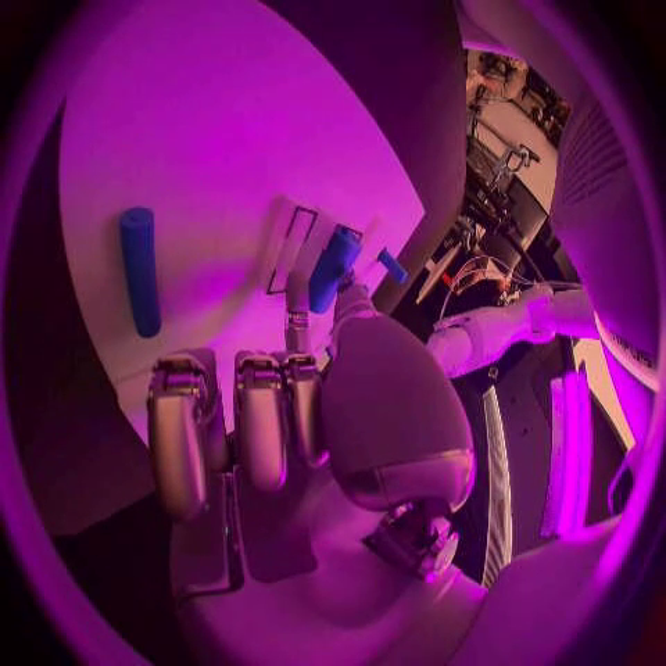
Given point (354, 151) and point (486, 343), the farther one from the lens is point (486, 343).
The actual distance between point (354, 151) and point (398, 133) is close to 0.054 m.
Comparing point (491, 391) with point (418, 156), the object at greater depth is point (491, 391).
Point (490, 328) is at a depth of 0.332 m.
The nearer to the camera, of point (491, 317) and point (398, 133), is point (398, 133).
